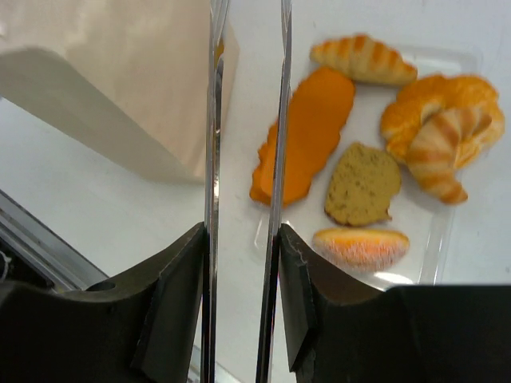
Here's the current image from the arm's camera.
Operator: If y counts upward from the bottom of the image, does max(y of the orange pastry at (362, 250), y of the golden croissant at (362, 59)) equal the y of the orange pastry?
Robot: no
Operator: Trimming one side off the image so that the golden croissant is cut out, which side goes, the right or left?
Robot: right
Operator: Imagine arms parked at each side of the frame. Which arm, right or left, would need to stretch more to reach the golden croissant?
Robot: left
